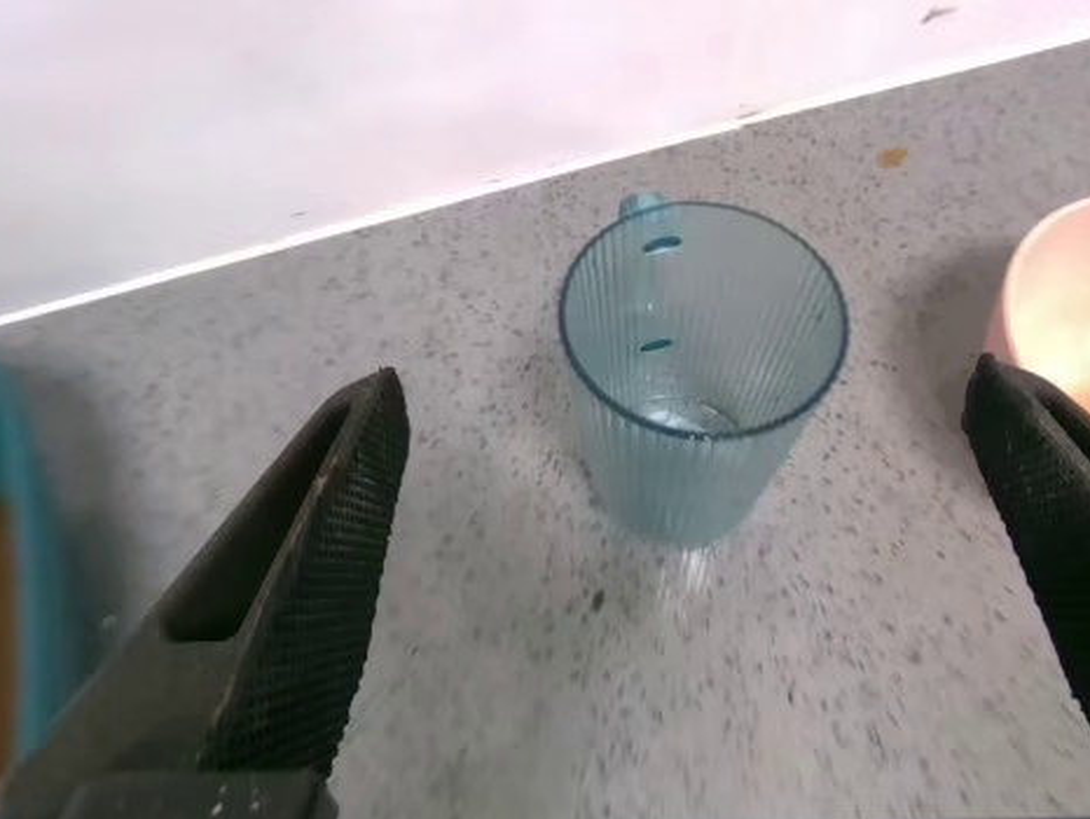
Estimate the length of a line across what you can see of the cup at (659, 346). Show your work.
Actual size ≈ 7.9 cm
Edges: (564, 284), (797, 436)
Size in pixels = √((797 − 564)² + (436 − 284)²) = 278 px
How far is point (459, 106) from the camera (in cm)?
33.8
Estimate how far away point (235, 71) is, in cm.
29.0
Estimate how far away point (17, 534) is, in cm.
21.0
